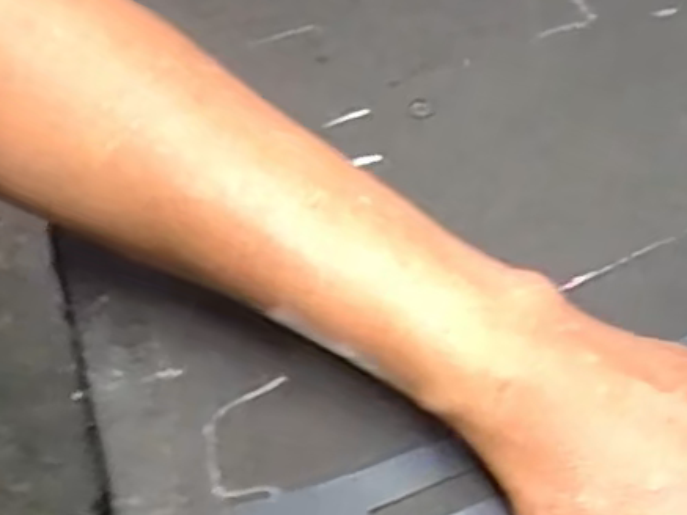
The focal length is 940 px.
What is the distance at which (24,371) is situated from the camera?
4.743ft

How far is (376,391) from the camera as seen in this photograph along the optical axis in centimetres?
32.0

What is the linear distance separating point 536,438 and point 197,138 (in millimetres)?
134

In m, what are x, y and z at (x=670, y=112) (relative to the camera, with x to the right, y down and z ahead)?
(0.145, -0.065, 0.408)

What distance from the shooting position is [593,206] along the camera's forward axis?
1.211 ft

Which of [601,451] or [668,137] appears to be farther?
[668,137]

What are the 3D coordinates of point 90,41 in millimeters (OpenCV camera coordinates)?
(-76, -66, 300)

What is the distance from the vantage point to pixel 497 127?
1.330 ft

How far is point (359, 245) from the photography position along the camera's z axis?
0.914 ft

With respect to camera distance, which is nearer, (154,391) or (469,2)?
(154,391)

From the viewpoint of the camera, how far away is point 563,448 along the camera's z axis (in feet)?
0.82

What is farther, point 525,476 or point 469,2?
point 469,2

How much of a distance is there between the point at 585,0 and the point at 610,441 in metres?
0.29

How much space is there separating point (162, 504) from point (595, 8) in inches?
12.50

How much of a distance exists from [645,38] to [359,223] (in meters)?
0.24

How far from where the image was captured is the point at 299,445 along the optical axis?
0.999 feet

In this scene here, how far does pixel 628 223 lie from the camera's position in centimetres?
36.3

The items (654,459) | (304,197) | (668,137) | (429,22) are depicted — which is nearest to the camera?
(654,459)

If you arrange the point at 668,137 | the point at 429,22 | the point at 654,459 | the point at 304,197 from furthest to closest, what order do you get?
the point at 429,22 → the point at 668,137 → the point at 304,197 → the point at 654,459

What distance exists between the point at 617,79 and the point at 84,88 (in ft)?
0.81

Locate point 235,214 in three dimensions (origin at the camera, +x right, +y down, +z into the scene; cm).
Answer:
(-3.1, -1.3, 28.2)

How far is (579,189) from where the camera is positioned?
37.7 centimetres

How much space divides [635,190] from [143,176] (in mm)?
200
